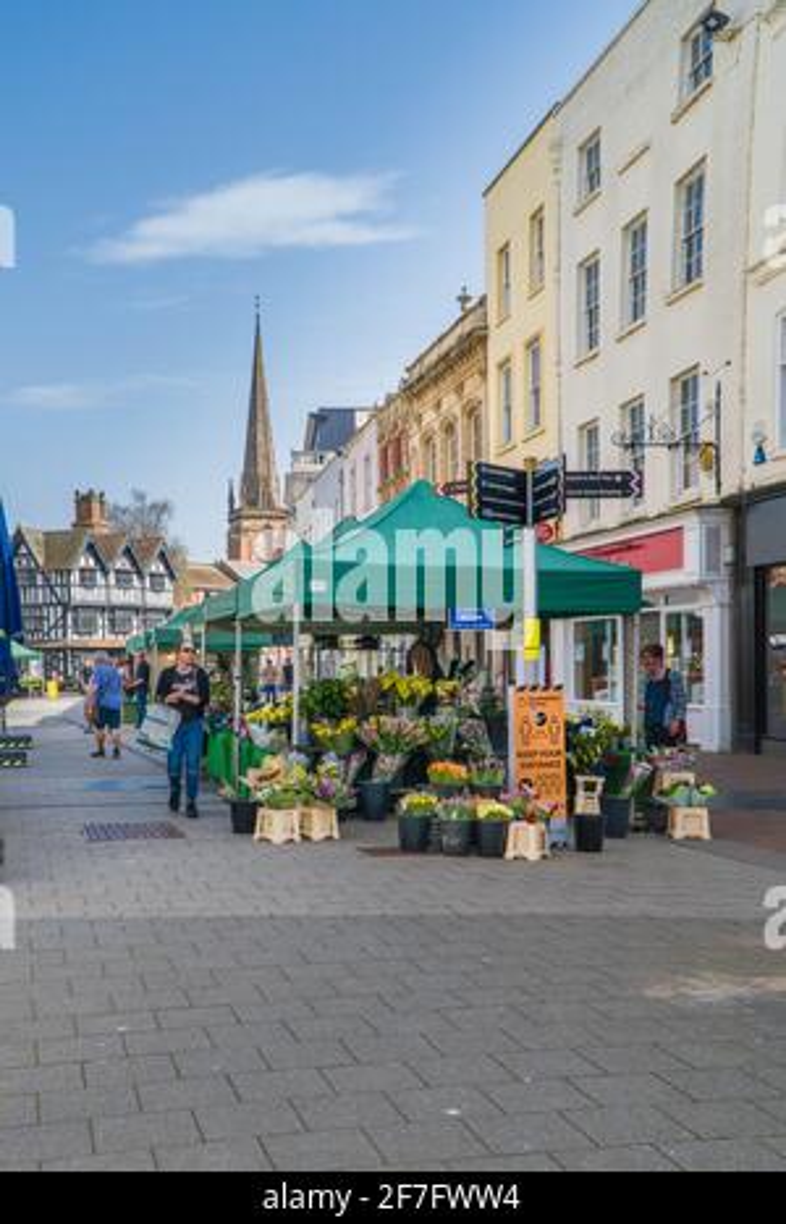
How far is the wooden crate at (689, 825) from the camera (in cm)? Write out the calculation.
Endpoints: (667, 824), (710, 824)
True size ≈ 36.3 cm
Size in the image = 710 − 667 = 43 px
Focal length ≈ 1300 px
Depth = focal length × true size ÷ size in the image = 1300 × 36.3 ÷ 43 = 1097.4 cm
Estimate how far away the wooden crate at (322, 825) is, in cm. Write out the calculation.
Endpoints: (300, 823), (339, 823)
True size ≈ 32.5 cm
Size in the image = 339 − 300 = 39 px
Depth = focal length × true size ÷ size in the image = 1300 × 32.5 ÷ 39 = 1083.3 cm
